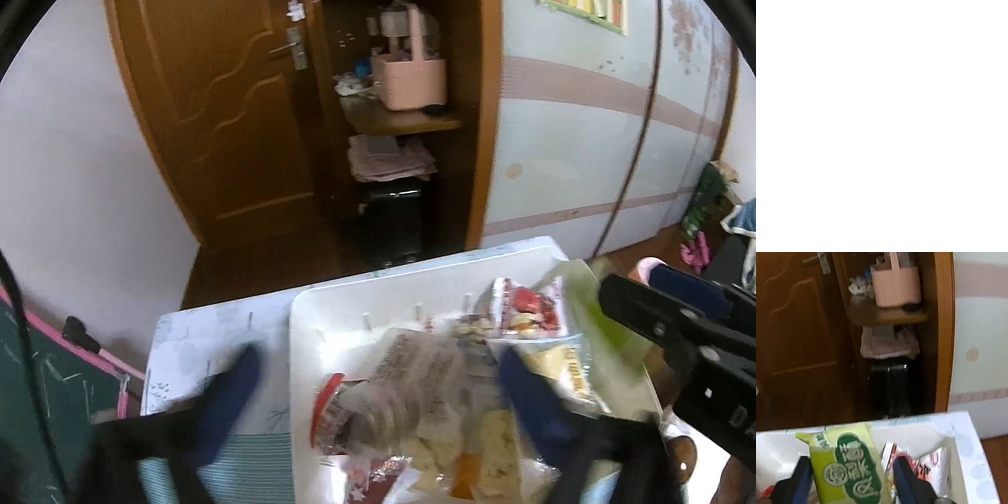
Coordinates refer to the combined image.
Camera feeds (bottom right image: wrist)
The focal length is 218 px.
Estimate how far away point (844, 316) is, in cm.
124.7
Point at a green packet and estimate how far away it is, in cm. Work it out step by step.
Pixel: (852, 476)
Edges: (815, 483), (881, 461)
Size in the image = sqrt((881 - 815)**2 + (483 - 461)**2) = 70 px
True size ~ 3.7 cm
Depth = focal length * true size / size in the image = 218 * 3.7 / 70 = 11.5 cm
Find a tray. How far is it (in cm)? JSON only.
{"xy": [943, 440], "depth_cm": 29.4}
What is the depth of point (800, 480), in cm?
9.6
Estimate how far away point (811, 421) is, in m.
1.380
